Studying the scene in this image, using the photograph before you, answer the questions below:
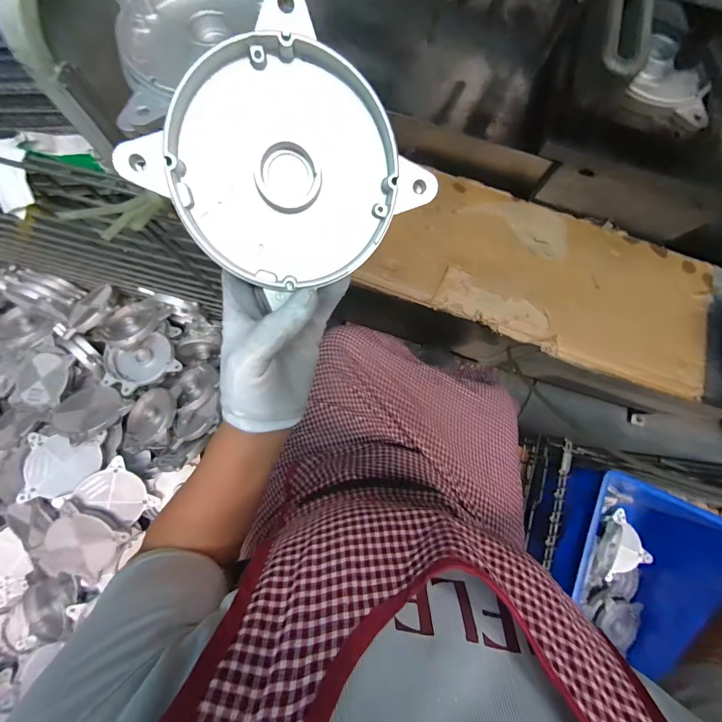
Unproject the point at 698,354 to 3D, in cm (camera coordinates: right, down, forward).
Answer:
(46.0, -0.9, 46.7)

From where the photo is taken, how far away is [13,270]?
914 millimetres

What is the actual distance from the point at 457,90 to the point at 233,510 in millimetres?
564

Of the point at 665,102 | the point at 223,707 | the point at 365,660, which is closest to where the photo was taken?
the point at 223,707

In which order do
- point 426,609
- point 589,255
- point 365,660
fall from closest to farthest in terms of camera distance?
1. point 365,660
2. point 426,609
3. point 589,255

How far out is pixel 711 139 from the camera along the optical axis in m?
0.39

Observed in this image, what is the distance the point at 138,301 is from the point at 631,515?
1552mm

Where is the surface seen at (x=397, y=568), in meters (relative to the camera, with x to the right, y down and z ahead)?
(0.024, 0.138, 0.228)

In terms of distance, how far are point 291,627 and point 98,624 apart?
145mm

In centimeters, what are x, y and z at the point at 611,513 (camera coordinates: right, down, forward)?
(76.1, 46.2, 104.1)

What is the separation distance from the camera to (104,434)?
803mm

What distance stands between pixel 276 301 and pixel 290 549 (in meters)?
0.17

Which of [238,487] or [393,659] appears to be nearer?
[393,659]

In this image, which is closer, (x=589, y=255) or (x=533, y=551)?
(x=589, y=255)

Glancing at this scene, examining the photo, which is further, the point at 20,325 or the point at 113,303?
the point at 20,325

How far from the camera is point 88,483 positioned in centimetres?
74.5

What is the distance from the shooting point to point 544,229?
0.48m

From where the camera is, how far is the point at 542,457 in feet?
2.75

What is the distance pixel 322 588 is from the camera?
0.687 ft

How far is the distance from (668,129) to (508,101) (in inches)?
7.48

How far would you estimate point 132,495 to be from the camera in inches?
30.81

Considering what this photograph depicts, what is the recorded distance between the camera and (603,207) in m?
0.47

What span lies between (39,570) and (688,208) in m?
1.41
